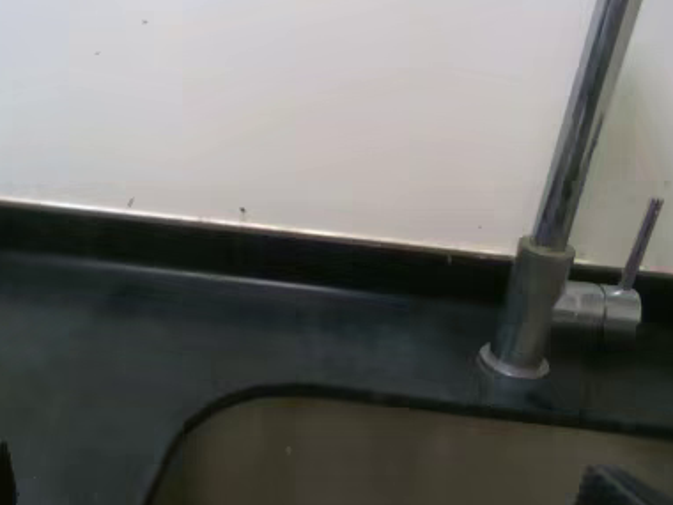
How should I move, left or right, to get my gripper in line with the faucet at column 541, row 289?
right
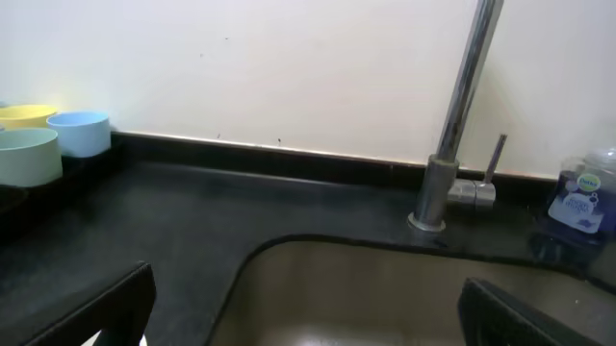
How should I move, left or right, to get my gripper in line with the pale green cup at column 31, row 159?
left
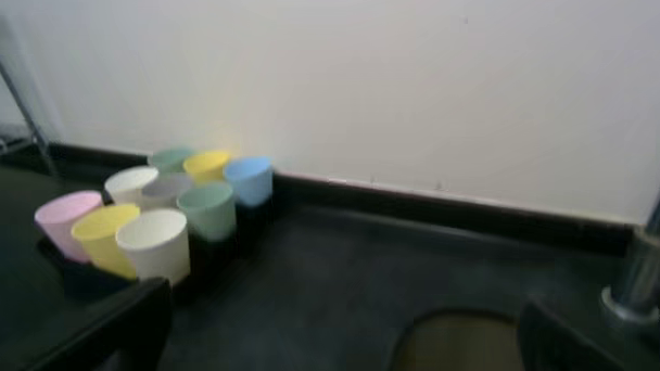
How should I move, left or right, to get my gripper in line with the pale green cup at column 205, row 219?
left
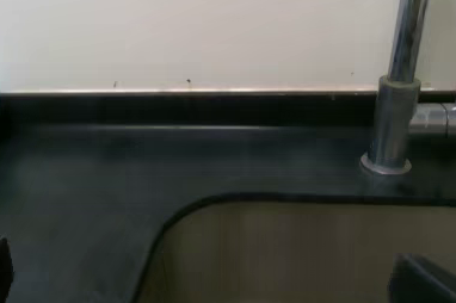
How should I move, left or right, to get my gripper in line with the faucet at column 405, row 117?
right
